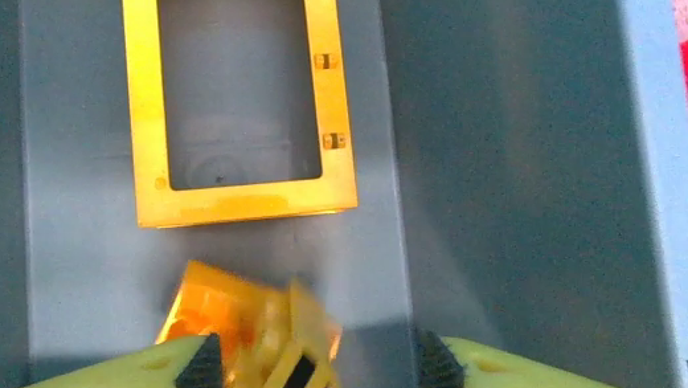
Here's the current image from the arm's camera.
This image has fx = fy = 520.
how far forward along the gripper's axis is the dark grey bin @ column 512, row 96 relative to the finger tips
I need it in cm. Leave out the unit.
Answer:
4.4
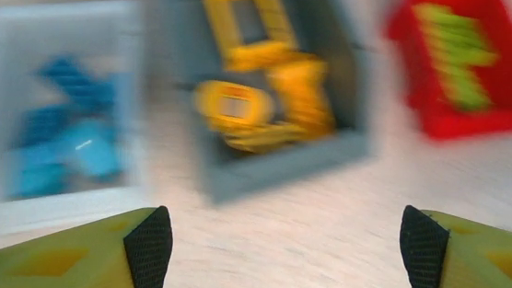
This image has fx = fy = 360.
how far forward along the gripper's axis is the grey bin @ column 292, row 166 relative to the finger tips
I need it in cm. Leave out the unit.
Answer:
17.4
